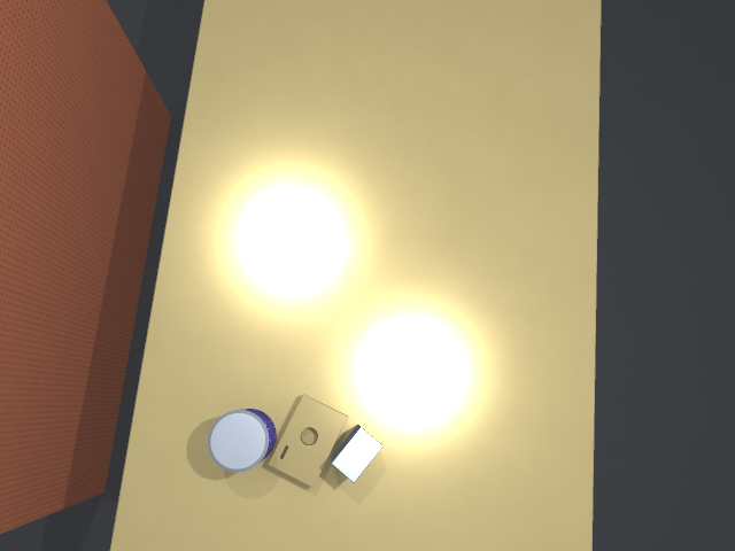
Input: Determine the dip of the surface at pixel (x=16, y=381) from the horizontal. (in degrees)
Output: 90 degrees
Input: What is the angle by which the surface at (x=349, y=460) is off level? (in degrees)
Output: 0 degrees
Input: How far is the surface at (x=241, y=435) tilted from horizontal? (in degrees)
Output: 0 degrees
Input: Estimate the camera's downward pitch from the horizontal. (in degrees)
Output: 78 degrees
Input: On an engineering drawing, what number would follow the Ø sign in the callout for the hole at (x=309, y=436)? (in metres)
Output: 0.024 meters
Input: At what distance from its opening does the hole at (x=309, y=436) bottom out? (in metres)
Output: 0.021 meters
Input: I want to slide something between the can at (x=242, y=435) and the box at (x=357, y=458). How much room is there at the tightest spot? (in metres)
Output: 0.080 meters
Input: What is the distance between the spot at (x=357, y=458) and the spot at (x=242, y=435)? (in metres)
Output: 0.145 meters
